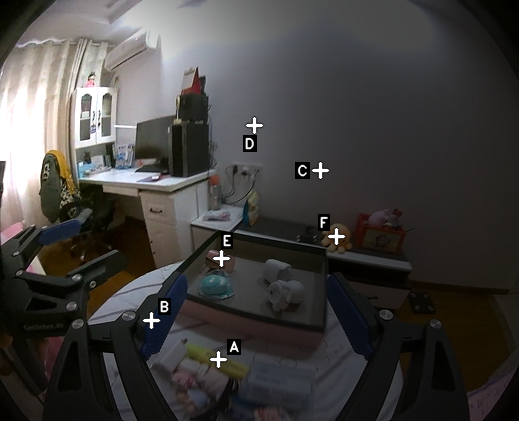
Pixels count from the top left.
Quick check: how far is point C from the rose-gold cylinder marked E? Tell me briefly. Estimated: 1.087 m.
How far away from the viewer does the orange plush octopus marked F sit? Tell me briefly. 1.093 m or so.
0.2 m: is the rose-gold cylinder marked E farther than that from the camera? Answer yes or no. yes
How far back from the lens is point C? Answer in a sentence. I'd say 1.267 m.
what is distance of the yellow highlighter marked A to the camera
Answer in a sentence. It's roughly 0.235 m from the lens.
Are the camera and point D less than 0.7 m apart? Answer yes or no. no
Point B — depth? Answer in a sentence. It's about 0.067 m away.
